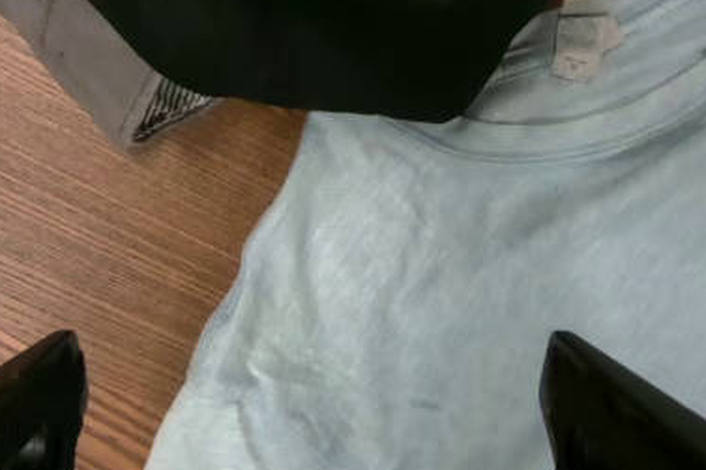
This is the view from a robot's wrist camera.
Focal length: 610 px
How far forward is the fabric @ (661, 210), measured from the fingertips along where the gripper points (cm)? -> 13.5 cm.
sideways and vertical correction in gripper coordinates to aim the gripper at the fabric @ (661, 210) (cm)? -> Right 13.7 cm, down 5.6 cm.
